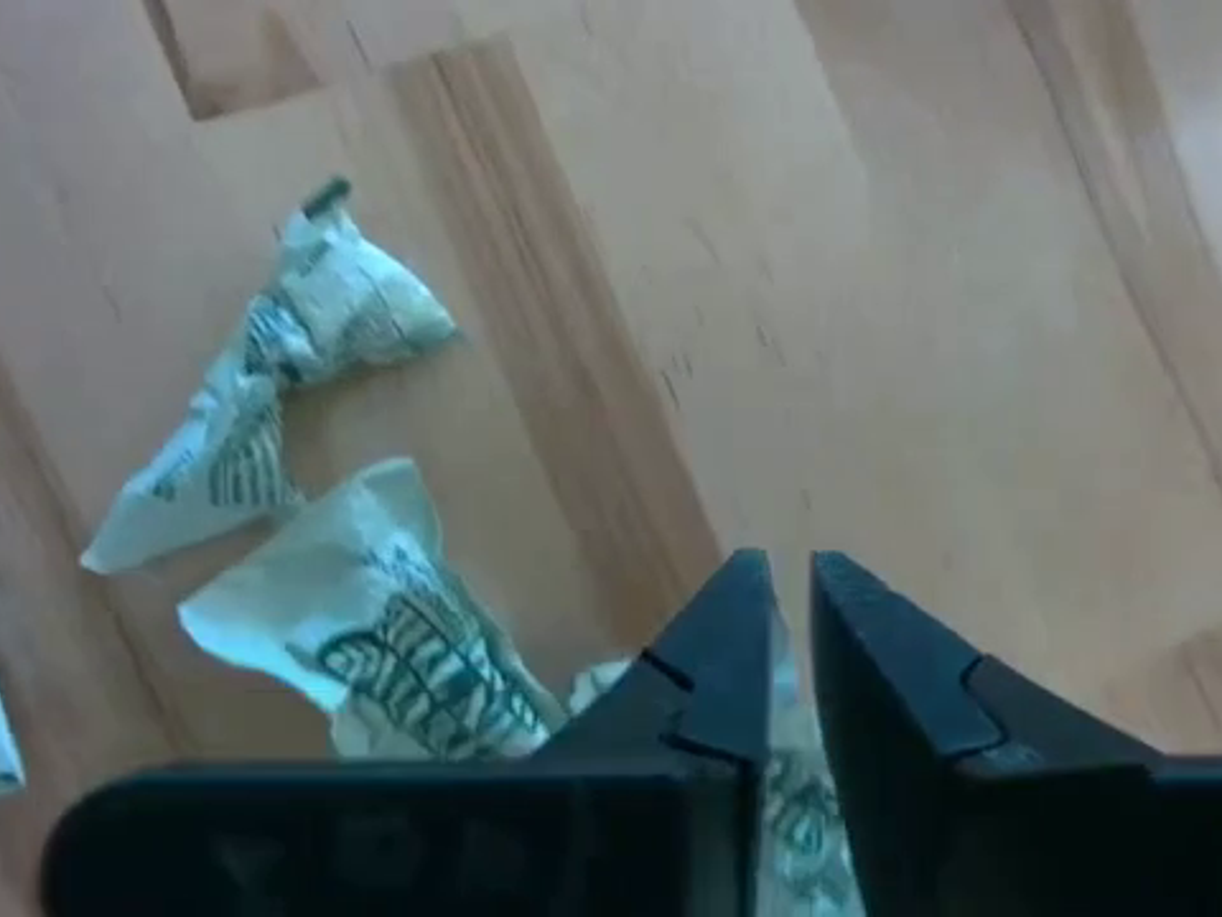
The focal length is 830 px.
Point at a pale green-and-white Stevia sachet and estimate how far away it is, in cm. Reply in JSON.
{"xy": [344, 314], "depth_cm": 10.0}
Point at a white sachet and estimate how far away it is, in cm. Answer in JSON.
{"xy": [344, 612], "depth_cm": 10.2}
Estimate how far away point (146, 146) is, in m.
0.108
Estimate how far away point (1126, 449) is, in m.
0.136
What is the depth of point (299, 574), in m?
0.102
